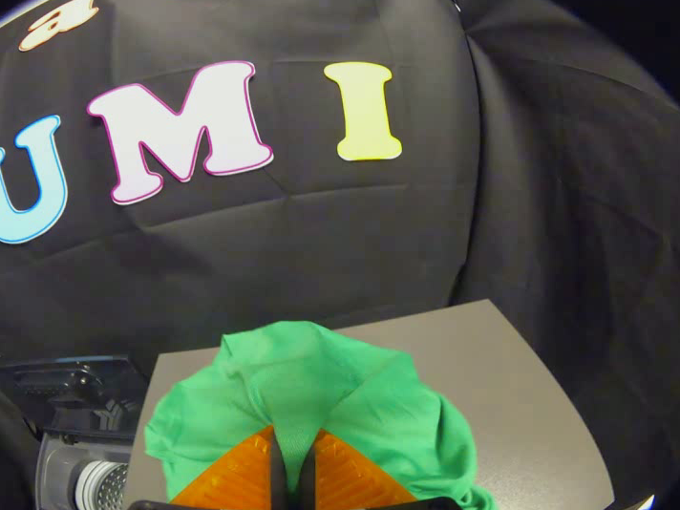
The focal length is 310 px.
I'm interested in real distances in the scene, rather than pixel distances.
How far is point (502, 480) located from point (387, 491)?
0.460 feet

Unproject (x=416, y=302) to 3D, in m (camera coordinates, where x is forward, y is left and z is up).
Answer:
(0.905, -0.232, -0.154)

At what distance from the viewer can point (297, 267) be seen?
739 mm

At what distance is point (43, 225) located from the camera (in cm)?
47.2

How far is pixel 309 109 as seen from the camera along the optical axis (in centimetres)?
60.0

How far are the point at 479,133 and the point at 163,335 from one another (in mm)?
1022

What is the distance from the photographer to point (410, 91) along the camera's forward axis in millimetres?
629

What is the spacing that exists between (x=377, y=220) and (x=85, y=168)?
683mm

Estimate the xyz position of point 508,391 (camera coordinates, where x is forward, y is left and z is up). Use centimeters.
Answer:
(21.0, -14.6, -12.0)

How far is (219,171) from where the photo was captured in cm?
59.6

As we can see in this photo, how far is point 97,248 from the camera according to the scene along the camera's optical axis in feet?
1.809

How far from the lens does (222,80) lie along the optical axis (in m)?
0.514

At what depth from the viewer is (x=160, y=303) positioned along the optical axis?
0.653m

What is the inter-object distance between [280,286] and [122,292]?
39.1 cm

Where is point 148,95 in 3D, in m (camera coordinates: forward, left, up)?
(0.470, 0.360, 0.398)

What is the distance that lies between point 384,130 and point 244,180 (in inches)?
13.26

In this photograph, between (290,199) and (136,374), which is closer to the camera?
(136,374)

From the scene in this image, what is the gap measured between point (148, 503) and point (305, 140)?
68.4 centimetres

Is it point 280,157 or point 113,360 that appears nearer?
point 113,360

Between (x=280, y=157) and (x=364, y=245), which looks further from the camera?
(x=364, y=245)

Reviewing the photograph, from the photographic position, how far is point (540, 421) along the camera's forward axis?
0.172 m
